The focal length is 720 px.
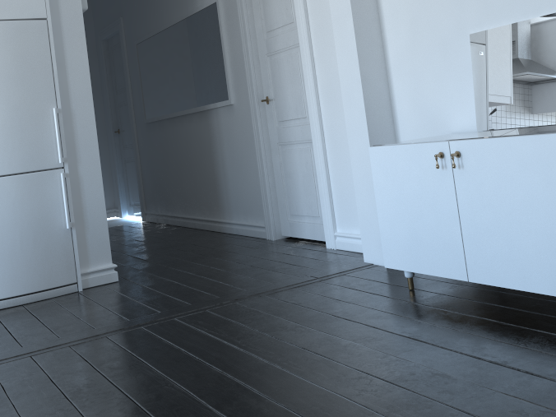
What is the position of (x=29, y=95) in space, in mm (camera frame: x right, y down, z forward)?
(-1608, -725, 4661)

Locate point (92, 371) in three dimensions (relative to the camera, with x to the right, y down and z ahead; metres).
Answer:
(-0.76, 0.65, 3.12)

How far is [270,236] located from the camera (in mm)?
5976

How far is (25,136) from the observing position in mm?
4662

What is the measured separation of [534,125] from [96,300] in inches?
108

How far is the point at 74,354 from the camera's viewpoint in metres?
3.40

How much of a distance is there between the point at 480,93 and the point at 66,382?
233 centimetres

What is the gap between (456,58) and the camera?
377 centimetres

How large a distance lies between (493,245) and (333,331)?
765mm

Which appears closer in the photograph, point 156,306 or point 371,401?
point 371,401

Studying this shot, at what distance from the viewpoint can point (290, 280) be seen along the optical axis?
431cm

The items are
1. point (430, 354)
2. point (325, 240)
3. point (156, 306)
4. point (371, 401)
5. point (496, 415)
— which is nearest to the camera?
point (496, 415)

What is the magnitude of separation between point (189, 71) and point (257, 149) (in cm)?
147

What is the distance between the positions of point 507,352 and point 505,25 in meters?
1.63

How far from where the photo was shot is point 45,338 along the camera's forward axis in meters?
3.78

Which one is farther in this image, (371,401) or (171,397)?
(171,397)

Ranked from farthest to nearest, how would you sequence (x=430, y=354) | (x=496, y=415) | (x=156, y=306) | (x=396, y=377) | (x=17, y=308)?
(x=17, y=308) → (x=156, y=306) → (x=430, y=354) → (x=396, y=377) → (x=496, y=415)

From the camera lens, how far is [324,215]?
5.18 m

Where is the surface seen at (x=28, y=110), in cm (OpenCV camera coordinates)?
(-161, -63, 467)

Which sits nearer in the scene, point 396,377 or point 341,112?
point 396,377

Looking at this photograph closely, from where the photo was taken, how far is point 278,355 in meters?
2.97

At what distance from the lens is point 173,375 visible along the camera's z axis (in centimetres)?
291

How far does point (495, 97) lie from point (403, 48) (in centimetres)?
79
